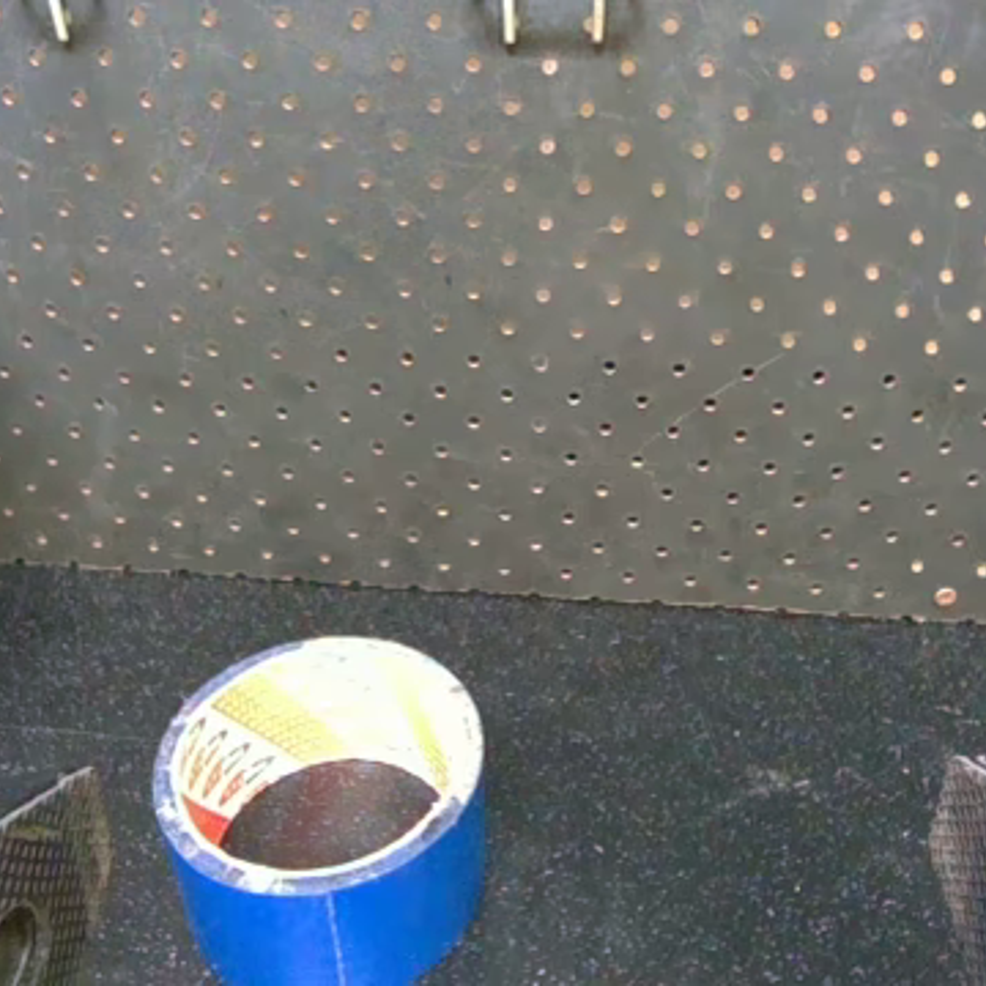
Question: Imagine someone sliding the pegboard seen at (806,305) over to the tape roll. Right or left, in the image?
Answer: left

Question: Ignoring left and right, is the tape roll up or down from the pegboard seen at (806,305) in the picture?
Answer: down

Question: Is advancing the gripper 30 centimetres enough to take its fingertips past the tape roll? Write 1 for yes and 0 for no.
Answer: 1

